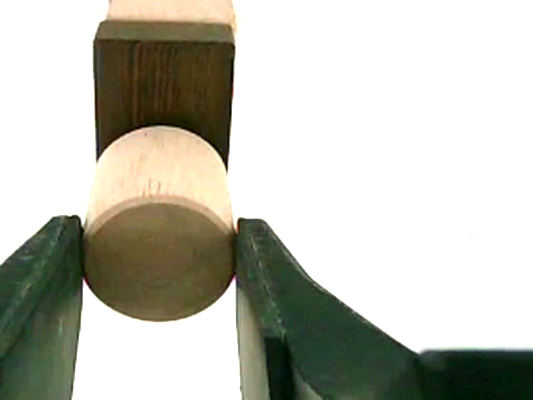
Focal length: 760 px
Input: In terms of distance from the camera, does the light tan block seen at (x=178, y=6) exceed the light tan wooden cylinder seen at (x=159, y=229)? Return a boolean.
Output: true
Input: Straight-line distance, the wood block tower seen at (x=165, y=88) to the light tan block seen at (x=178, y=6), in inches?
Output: Straight line: 1.0 inches.
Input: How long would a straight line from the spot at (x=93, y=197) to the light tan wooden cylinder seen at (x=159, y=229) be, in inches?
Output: About 0.7 inches.
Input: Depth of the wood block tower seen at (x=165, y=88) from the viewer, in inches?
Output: Around 6.2 inches.
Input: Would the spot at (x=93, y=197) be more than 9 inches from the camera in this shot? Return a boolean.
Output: false
